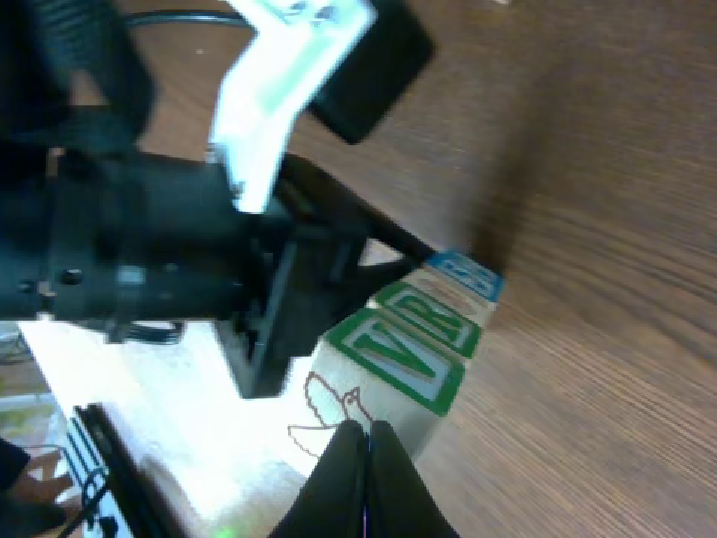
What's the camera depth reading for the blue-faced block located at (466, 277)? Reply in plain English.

The blue-faced block located at (466, 277) sits about 19.6cm away.

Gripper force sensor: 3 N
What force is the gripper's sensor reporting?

3 N

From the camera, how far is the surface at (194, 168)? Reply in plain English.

Roughly 16.2cm from the viewpoint.

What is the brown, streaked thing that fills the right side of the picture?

It is a surface with a wood-grain look.

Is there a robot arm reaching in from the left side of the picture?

Yes, there is.

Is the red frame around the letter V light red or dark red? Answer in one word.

Green

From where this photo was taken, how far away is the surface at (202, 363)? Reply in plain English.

37.8cm from the camera.

